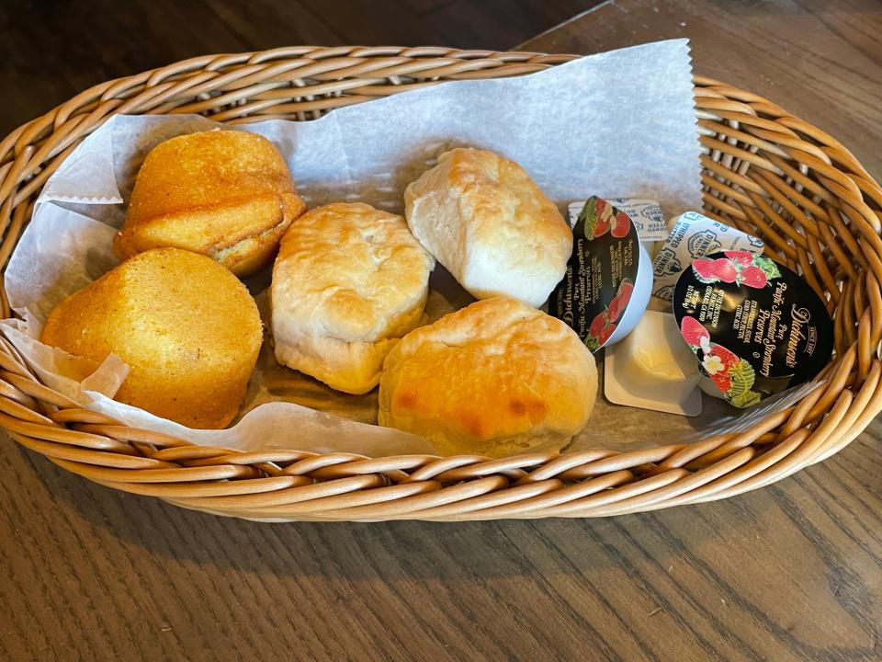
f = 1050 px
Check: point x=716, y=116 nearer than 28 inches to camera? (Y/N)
Y
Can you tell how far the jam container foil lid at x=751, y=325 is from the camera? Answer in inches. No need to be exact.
13 inches
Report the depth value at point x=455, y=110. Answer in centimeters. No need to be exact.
38 centimeters
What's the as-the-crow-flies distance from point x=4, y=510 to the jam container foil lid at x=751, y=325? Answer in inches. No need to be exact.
9 inches
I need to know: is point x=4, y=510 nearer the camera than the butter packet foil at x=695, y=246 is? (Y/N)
Y
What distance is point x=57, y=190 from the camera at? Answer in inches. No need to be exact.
13 inches
